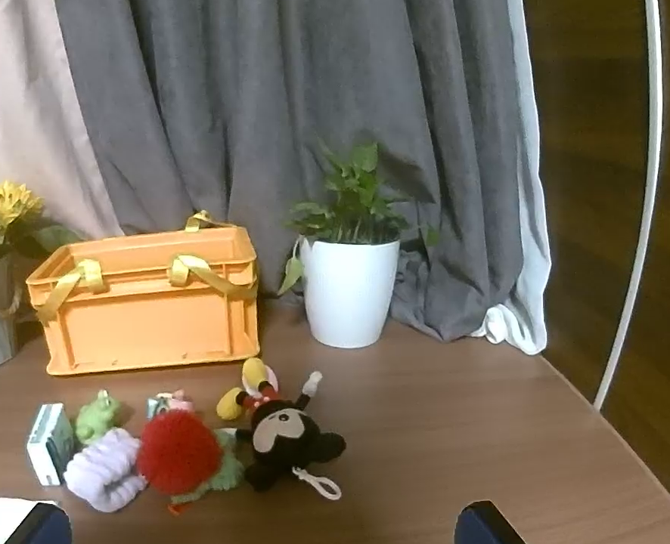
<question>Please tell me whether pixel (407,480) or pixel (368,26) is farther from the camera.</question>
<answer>Pixel (368,26)</answer>
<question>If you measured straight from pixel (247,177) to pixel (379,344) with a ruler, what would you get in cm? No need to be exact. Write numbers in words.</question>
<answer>Thirty-one centimetres</answer>
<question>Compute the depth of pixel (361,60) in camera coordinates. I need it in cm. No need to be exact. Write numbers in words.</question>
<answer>Sixty-two centimetres</answer>
